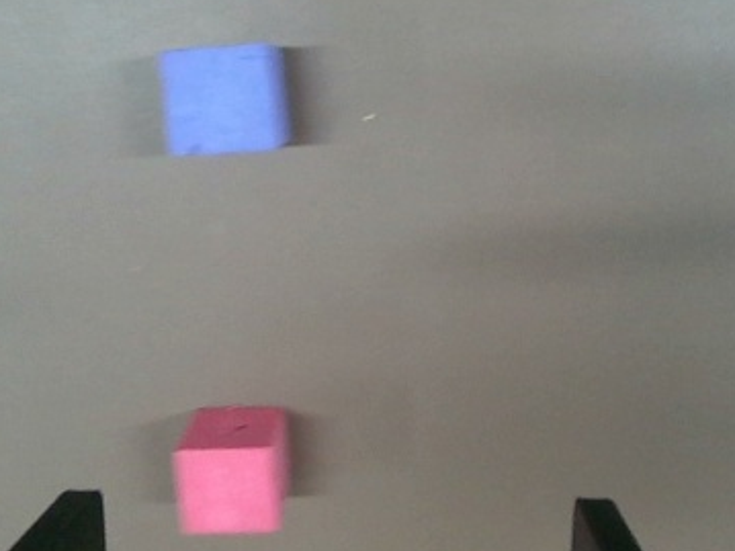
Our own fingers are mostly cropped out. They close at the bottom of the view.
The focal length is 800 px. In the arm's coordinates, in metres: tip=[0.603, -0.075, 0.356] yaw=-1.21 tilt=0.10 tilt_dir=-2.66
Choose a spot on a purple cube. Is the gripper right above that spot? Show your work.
Purple cube: pixel (224, 99)
Going straight down, the gripper lands at: (366, 234)
Gap right in the image ≈ -0.075 m
Gap up in the image ≈ 0.089 m
Image right, in the arm's axes = (cos(yaw), sin(yaw)) = (cos(-1.21), sin(-1.21)) = (0.353, -0.936)
Image up, in the arm's axes = (-sin(yaw), cos(yaw)) = (0.936, 0.353)
Move = gap right × image right + gap up × image up = -0.075 × (0.353, -0.936) + 0.089 × (0.936, 0.353) = (0.057, 0.102) m
Target = tip + move = (0.603, -0.075) + (0.057, 0.102) = (0.660, 0.027) m
Length of the move = √(0.057² + 0.102²) = 0.117 m
Lined up (within 0.02 m)? 0.117 ≥ 0.02, so no
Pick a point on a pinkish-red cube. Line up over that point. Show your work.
Pinkish-red cube: pixel (234, 472)
Going straight down, the gripper lands at: (366, 234)
Gap right in the image ≈ -0.085 m
Gap up in the image ≈ -0.139 m
Image right, in the arm's axes = (cos(yaw), sin(yaw)) = (cos(-1.21), sin(-1.21)) = (0.353, -0.936)
Image up, in the arm's axes = (-sin(yaw), cos(yaw)) = (0.936, 0.353)
Move = gap right × image right + gap up × image up = -0.085 × (0.353, -0.936) + (-0.139) × (0.936, 0.353) = (-0.160, 0.030) m
Target = tip + move = (0.603, -0.075) + (-0.160, 0.030) = (0.443, -0.045) m
Length of the move = √((-0.160)² + 0.030²) = 0.163 m
Lined up already (within 0.02 m)? 0.163 ≥ 0.02, so no
